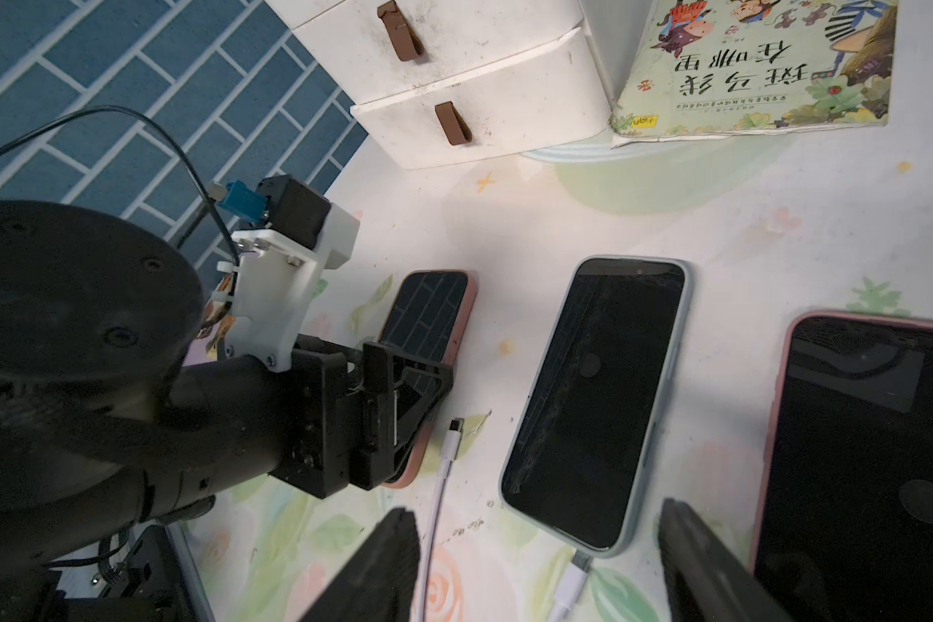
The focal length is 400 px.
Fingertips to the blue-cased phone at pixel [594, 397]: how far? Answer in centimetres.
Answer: about 13.2 cm
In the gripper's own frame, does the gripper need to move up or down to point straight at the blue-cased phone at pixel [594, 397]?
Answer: down
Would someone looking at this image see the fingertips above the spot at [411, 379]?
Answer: no
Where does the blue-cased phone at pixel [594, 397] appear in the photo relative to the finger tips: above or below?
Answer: above
